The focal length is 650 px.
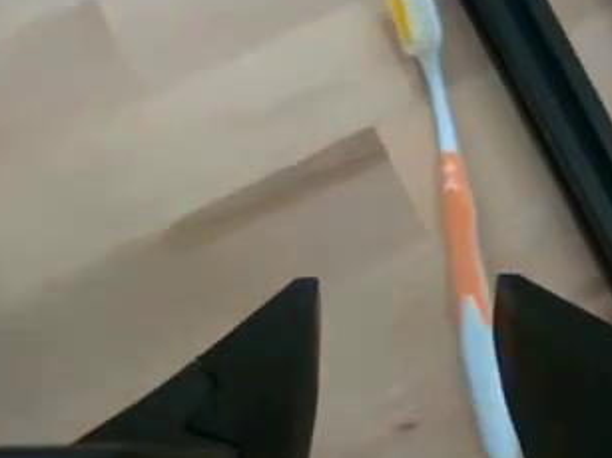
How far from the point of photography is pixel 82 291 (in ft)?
0.769

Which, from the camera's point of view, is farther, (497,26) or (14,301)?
(14,301)

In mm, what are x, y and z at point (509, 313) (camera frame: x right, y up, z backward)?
(30, -13, -95)

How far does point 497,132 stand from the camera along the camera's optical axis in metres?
0.225

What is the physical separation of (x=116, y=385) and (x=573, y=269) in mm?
164

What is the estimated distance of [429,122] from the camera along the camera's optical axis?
0.227m

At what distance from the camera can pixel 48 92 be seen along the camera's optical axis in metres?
0.237

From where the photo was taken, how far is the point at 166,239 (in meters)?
0.233

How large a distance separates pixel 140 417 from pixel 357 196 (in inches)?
6.63

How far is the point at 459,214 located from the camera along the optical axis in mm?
224

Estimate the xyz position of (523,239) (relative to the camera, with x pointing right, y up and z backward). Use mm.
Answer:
(77, -4, -223)

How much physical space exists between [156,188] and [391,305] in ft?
0.303

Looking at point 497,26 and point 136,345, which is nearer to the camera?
point 497,26

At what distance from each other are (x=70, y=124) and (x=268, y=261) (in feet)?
0.282

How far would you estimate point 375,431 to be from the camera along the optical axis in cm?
22.5

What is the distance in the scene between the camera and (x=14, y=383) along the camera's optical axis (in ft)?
0.771

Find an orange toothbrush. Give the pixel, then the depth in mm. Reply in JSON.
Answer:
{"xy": [451, 226], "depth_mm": 224}
